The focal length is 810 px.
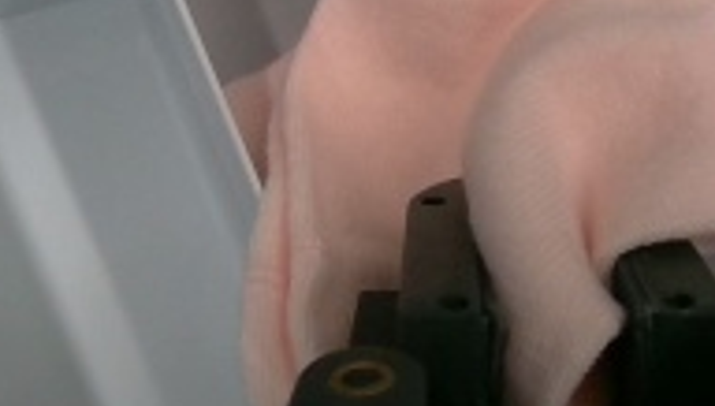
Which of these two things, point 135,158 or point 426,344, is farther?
point 135,158

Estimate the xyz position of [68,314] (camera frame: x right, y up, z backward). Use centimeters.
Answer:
(-4.8, -1.9, -14.4)

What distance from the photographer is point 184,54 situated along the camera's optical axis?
11.3 centimetres

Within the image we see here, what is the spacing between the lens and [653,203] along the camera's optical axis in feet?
0.262

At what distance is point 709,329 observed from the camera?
6.8 centimetres

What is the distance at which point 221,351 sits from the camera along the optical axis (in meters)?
0.148

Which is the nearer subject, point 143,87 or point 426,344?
point 426,344

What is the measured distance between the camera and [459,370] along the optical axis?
73 mm

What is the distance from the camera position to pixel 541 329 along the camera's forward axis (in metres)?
0.075

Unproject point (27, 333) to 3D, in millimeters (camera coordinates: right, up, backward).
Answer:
(-54, -22, -142)

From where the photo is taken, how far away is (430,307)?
0.241 ft

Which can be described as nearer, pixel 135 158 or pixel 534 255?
pixel 534 255

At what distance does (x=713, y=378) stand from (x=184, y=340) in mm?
100

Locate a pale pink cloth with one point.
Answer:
(515,80)

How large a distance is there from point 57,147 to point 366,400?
3.86 inches

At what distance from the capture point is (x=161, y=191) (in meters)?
0.148

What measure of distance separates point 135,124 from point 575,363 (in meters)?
0.100
